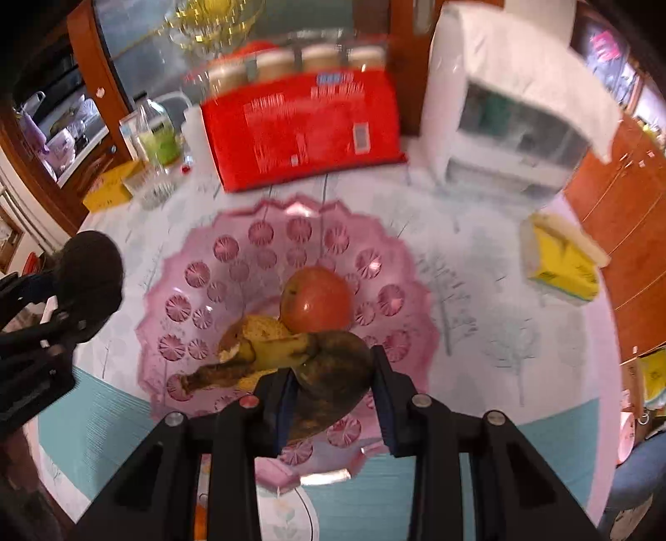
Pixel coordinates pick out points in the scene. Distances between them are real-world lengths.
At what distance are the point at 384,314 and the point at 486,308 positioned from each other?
138mm

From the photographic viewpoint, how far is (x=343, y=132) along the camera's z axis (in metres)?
0.31

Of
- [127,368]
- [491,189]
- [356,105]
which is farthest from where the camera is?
[491,189]

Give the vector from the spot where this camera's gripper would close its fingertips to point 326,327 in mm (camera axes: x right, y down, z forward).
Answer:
(-7, -2, 87)

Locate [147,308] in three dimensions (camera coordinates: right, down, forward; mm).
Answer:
(-188, 22, 206)

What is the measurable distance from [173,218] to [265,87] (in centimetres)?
25.5

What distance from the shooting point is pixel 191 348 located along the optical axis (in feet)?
0.74

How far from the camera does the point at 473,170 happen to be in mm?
300

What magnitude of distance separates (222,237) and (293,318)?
127mm

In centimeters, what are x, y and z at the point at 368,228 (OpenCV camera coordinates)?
(3.4, -5.6, 24.2)

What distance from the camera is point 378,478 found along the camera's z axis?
19.0 cm

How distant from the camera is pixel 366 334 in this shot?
23.6 centimetres

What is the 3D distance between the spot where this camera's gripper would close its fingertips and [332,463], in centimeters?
9.2

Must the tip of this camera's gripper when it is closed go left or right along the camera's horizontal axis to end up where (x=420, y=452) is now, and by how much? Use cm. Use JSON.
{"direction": "right", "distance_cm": 2.3}

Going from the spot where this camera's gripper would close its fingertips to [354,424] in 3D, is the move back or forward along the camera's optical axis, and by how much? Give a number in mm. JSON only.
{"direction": "forward", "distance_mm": 49}

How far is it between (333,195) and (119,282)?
0.30m

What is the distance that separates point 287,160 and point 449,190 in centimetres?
24.3

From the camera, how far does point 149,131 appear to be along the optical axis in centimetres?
32.6

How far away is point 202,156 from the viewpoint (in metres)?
0.38

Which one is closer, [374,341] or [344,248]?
[374,341]

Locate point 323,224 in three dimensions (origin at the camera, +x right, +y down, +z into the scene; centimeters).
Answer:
(-1.1, -6.5, 26.2)

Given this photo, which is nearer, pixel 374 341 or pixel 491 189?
pixel 374 341

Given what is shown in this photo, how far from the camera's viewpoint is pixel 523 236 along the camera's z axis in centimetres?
29.7

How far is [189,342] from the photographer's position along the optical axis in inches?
8.93

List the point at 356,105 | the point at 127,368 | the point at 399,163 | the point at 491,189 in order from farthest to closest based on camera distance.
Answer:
the point at 399,163, the point at 491,189, the point at 356,105, the point at 127,368

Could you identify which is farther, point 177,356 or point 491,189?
point 491,189

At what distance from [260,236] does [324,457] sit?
22.7cm
